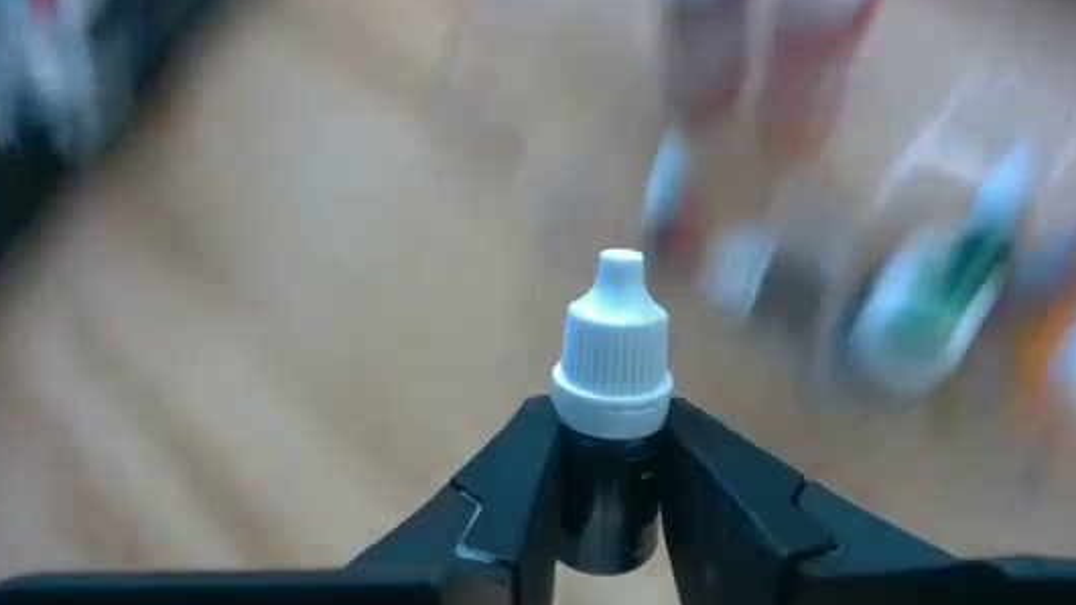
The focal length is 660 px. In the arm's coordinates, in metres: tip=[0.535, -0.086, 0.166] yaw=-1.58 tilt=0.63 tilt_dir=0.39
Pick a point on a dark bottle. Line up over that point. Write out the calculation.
Dark bottle: pixel (610, 419)
Spot straight below the gripper: (623, 437)
Error right in the image ≈ 0.001 m
Error up in the image ≈ 0.002 m
Image right, in the arm's axes = (cos(yaw), sin(yaw)) = (cos(-1.58), sin(-1.58)) = (-0.009, -1.000)
Image up, in the arm's axes = (-sin(yaw), cos(yaw)) = (1.000, -0.009)
Move = error right × image right + error up × image up = 0.001 × (-0.009, -1.000) + 0.002 × (1.000, -0.009) = (0.002, -0.001) m
New position = tip + move = (0.535, -0.086) + (0.002, -0.001) = (0.537, -0.087) m
Length of the move = √(0.002² + (-0.001)²) = 0.002 m
Lined up to begin with (within 0.02 m)? 0.002 < 0.02, so yes
